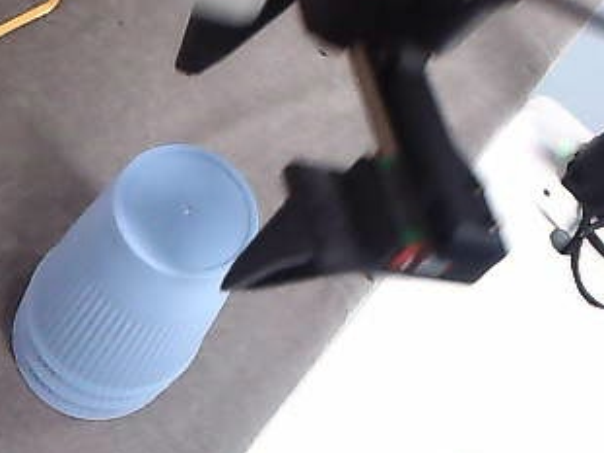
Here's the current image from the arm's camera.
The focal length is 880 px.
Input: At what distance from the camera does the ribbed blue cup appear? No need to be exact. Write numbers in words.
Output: fourteen inches
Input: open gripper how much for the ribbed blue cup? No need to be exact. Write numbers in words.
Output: three inches
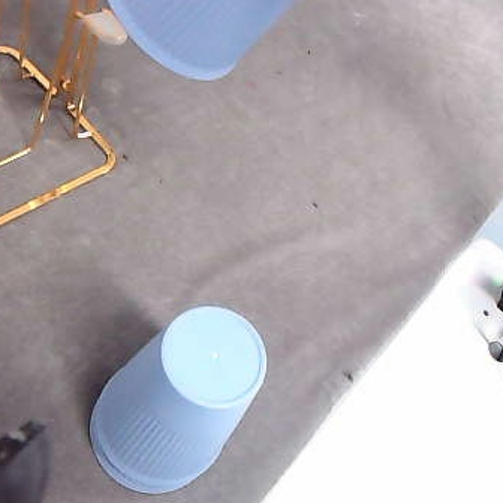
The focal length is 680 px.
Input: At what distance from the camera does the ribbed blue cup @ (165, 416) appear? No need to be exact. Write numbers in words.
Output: fourteen inches
